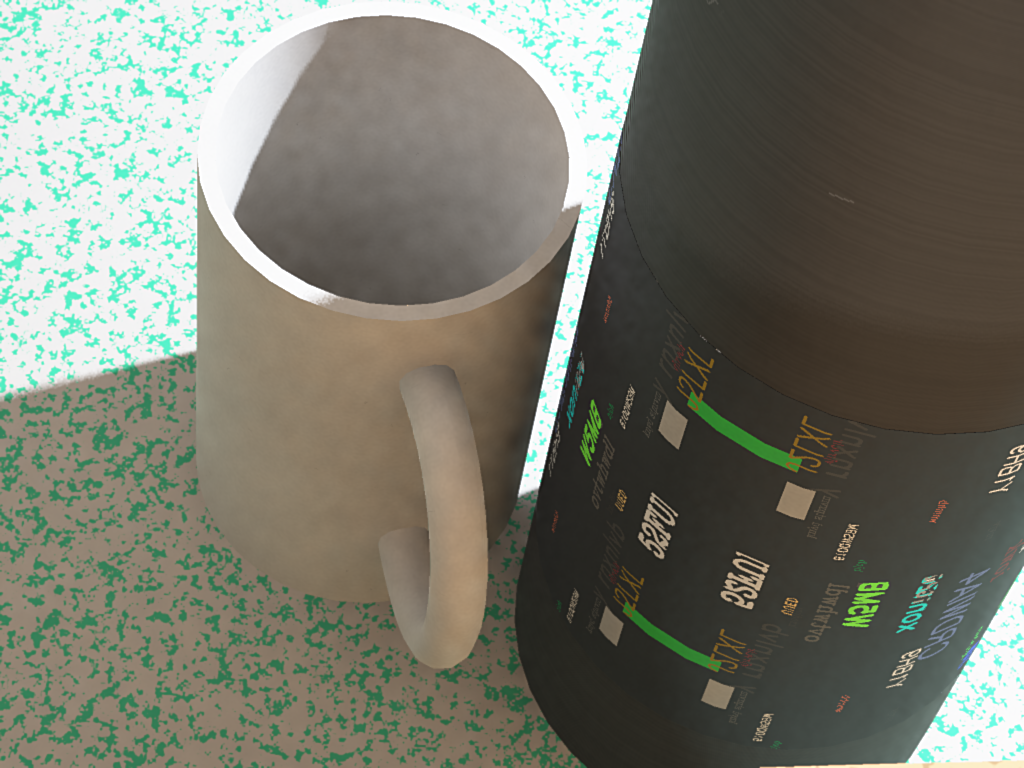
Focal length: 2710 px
Prompt: Tell me the distance from the viewpoint to the spot at x=818, y=100. Measure in meters.
Response: 0.340 metres

Prompt: Tell me which of the spot at x=180, y=150 and the spot at x=566, y=603 is more distant from the lens.
Response: the spot at x=180, y=150

Prompt: Tell me which of the spot at x=1015, y=399 and the mug at x=387, y=213 sits nearer to the lens.
Response: the spot at x=1015, y=399

Prompt: From this vantage point, how far off is the spot at x=316, y=561, in meters?
Response: 0.527 metres

Prompt: What is the distance between the camera and the spot at x=864, y=239, in meters?
Response: 0.355 metres

Prompt: Does the spot at x=688, y=566 sit beyond the 0.2 metres mark from the camera? (Y/N)
Response: Y

